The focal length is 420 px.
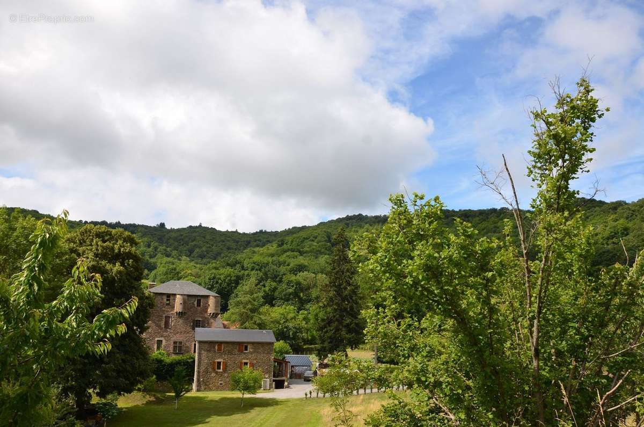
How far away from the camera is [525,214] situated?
7.46m

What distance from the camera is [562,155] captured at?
7.07 m

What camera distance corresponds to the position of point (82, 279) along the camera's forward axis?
21.9 ft

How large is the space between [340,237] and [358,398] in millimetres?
23537

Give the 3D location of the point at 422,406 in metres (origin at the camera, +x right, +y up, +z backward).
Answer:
(1.89, -3.62, -7.83)

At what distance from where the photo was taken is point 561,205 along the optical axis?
7223 mm

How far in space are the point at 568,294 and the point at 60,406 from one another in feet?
56.2

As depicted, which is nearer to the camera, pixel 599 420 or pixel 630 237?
pixel 599 420

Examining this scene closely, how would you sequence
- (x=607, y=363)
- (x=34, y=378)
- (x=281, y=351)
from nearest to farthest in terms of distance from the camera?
1. (x=34, y=378)
2. (x=607, y=363)
3. (x=281, y=351)

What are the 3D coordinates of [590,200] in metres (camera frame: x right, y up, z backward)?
(4.80, 0.24, -7.44)

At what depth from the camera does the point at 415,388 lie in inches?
315

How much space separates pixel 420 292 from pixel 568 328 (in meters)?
3.11

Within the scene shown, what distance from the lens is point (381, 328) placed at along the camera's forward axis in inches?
345

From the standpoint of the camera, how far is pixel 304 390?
42.1 metres

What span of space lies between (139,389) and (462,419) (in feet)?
110

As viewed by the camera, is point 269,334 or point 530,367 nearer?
point 530,367

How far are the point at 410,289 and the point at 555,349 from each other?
3193 millimetres

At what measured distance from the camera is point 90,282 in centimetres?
682

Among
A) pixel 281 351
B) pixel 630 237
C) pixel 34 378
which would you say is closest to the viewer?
pixel 34 378

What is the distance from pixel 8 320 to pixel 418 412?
6.97 metres

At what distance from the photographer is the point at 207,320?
50344mm

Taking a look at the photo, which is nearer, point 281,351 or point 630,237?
point 630,237

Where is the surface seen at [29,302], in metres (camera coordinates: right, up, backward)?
(-4.25, -1.29, -6.05)
